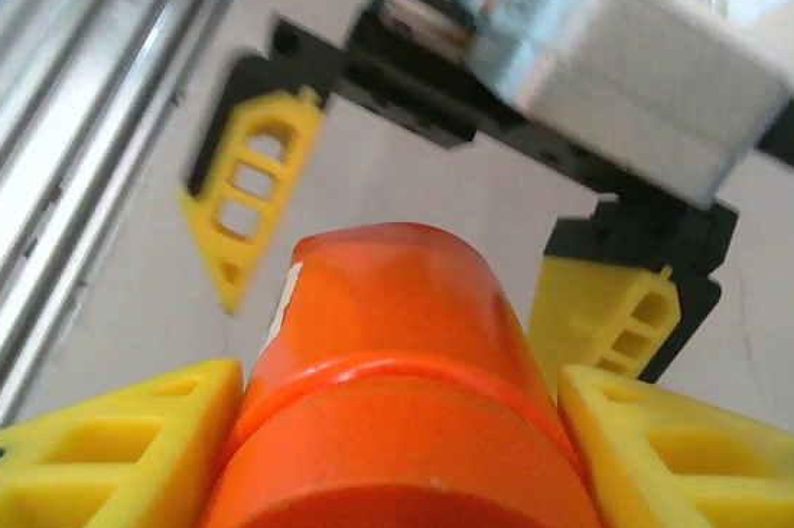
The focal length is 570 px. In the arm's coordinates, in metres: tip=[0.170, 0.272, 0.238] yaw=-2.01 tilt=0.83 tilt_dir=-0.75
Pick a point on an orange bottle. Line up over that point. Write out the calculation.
Orange bottle: pixel (400, 414)
Going straight down, the gripper lands at: (400, 390)
Error right in the image ≈ -0.009 m
Error up in the image ≈ -0.001 m
Image right, in the arm's axes = (cos(yaw), sin(yaw)) = (cos(-2.01), sin(-2.01)) = (-0.425, -0.905)
Image up, in the arm's axes = (-sin(yaw), cos(yaw)) = (0.905, -0.425)
Move = error right · image right + error up · image up = -0.009 · (-0.425, -0.905) + (-0.001) · (0.905, -0.425) = (0.003, 0.009) m
New position = tip + move = (0.170, 0.272) + (0.003, 0.009) = (0.173, 0.281) m
Distance to move = √(0.003² + 0.009²) = 0.009 m
Lined up already (within 0.02 m)? 0.009 < 0.02, so yes
